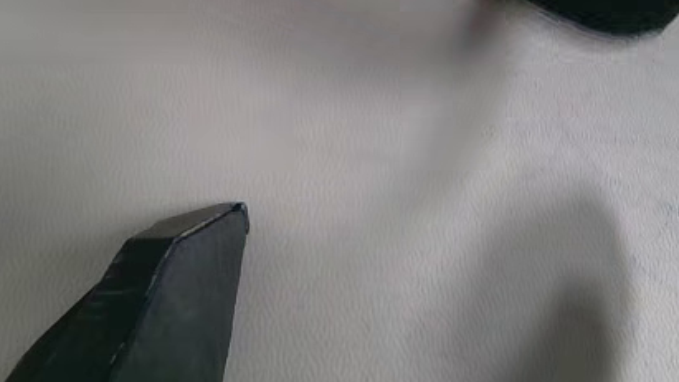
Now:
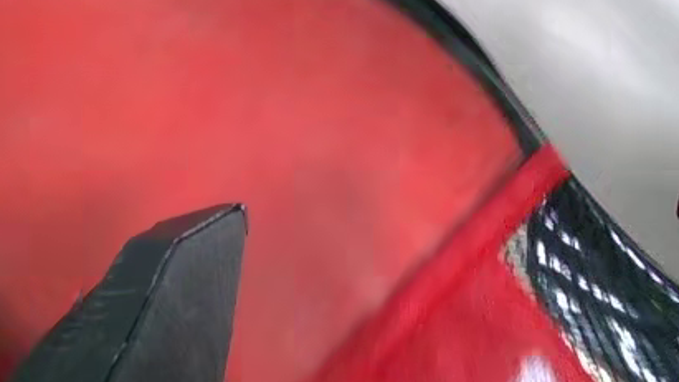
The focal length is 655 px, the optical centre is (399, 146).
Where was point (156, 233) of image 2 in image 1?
on the gripper
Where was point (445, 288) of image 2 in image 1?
moved
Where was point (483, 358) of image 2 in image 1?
moved
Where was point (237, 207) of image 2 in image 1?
on the gripper
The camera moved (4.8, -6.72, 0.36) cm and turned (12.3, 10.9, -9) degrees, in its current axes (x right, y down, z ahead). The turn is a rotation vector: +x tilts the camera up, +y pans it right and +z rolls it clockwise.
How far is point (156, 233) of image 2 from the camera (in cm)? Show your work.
Match in image 1: it moves with the camera, so can't triangulate
Depth by eye ≈ 8.2 cm
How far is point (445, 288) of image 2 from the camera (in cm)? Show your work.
Match in image 1: it moved, so can't triangulate
Depth by eye ≈ 15.4 cm
